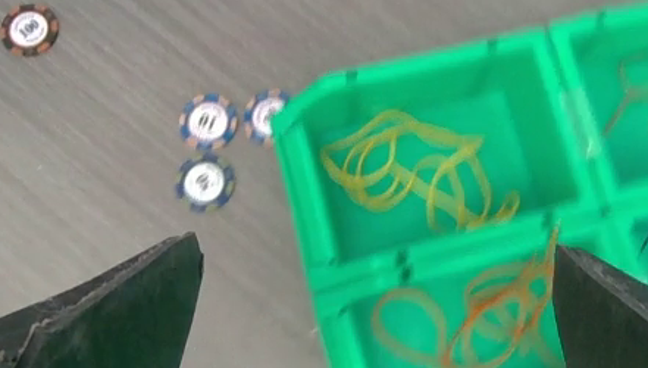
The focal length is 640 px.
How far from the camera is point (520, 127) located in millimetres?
439

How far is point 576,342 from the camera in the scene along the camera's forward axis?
0.13 metres

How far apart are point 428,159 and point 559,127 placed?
0.337ft

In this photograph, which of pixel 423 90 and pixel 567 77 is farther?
pixel 423 90

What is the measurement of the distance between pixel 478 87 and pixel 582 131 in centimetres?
9.1

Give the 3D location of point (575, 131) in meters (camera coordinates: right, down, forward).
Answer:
(0.151, -0.031, 0.368)

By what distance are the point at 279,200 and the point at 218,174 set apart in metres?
0.05

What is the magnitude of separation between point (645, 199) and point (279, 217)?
0.24 metres

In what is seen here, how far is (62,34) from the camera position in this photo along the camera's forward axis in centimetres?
47.9

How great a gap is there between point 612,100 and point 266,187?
0.26 m

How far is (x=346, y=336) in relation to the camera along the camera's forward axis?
15.08 inches

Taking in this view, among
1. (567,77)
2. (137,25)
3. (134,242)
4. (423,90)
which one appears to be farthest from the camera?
(137,25)

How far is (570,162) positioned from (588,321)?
26.6 cm

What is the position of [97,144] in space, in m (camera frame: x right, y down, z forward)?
(-0.157, -0.027, 0.460)

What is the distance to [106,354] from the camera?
106mm

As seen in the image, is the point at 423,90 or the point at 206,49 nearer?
the point at 423,90

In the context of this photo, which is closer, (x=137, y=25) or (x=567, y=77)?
(x=567, y=77)

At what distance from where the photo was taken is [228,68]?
469 millimetres

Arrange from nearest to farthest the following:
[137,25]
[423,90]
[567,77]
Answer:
[567,77] < [423,90] < [137,25]

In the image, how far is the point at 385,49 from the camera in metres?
0.47

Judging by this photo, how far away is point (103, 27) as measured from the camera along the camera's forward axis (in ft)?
1.57

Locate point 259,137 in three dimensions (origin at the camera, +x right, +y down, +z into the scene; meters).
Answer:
(-0.044, -0.033, 0.455)

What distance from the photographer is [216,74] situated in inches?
18.44
